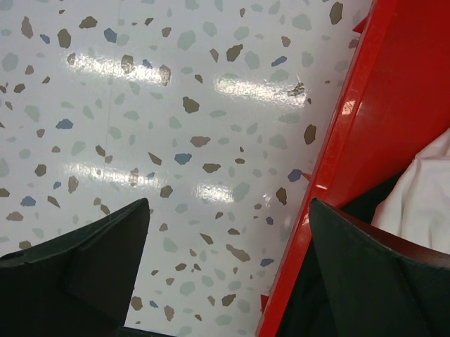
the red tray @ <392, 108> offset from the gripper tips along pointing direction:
6 in.
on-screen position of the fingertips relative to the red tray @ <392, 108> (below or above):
Below.
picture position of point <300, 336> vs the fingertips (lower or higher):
Lower.
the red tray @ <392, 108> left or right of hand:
Right.
